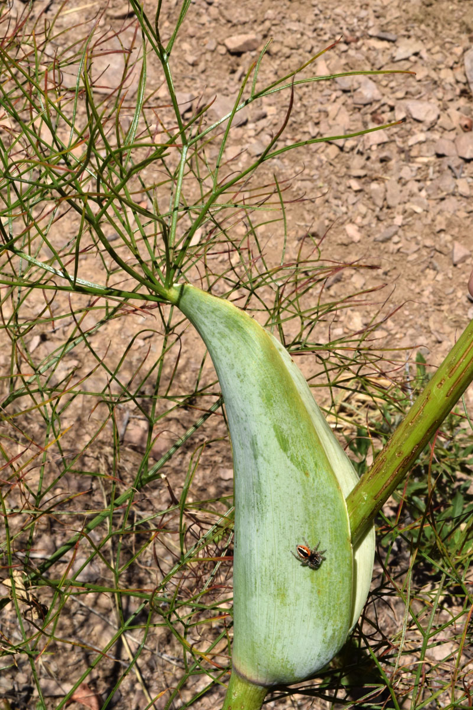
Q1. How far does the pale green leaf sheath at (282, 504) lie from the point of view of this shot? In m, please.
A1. 0.269

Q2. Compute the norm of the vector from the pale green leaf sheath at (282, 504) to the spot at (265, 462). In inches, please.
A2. 0.6

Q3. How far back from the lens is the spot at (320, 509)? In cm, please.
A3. 27.0

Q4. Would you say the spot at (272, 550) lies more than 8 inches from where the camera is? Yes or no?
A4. yes

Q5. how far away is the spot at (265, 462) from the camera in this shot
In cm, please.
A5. 26.8

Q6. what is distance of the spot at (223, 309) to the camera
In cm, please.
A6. 26.5

